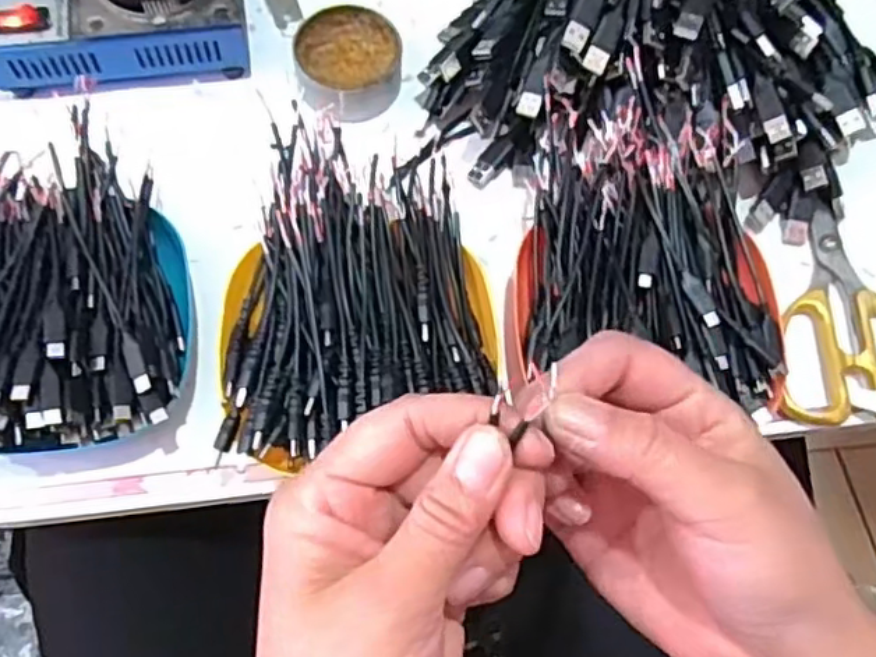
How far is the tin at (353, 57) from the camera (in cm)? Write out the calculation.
Endpoints: (347, 5), (347, 124)
Real size ~ 7.2 cm
Size in the image = 124 - 5 = 119 px
Focal length ~ 810 px
Distance = focal length * real size / size in the image = 810 * 7.2 / 119 = 49.0 cm
